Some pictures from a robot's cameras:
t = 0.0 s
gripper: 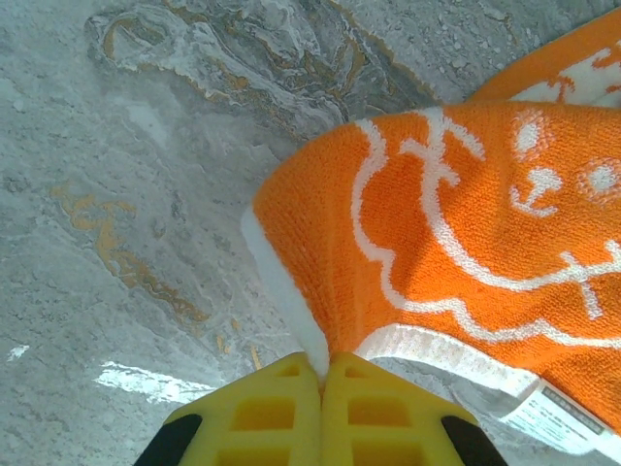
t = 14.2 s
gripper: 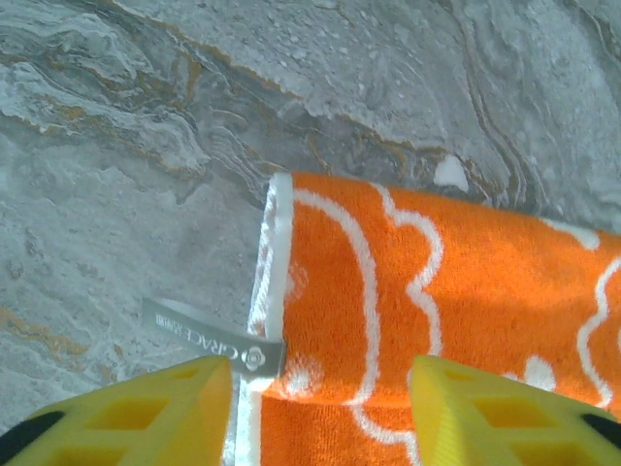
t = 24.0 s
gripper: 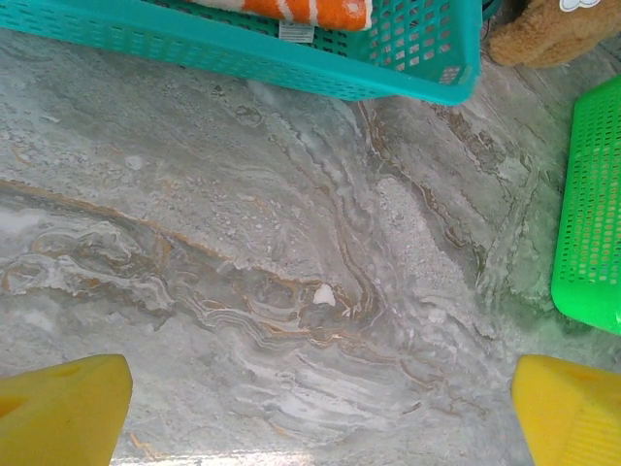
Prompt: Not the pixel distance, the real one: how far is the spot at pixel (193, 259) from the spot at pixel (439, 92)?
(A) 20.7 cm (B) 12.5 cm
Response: (A)

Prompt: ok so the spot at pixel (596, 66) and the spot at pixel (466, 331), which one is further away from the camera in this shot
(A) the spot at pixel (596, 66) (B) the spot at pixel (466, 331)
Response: (A)

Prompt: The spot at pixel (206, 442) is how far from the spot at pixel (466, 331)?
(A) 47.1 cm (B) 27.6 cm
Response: (B)

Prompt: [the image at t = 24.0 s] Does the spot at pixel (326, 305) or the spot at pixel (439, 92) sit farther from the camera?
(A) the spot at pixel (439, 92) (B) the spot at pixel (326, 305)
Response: (B)

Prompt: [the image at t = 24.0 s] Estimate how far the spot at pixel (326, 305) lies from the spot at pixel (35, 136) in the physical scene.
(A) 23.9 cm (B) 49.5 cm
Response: (A)

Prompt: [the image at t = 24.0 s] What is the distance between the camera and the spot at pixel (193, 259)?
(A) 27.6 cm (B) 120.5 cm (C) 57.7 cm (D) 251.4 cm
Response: (A)

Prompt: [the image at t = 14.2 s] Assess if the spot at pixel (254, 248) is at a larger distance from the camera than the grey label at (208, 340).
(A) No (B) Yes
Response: (B)

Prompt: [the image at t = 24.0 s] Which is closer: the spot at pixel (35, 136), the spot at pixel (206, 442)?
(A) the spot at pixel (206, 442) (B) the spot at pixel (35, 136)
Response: (B)

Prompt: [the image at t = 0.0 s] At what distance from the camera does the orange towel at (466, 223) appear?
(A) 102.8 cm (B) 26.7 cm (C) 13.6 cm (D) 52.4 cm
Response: (C)

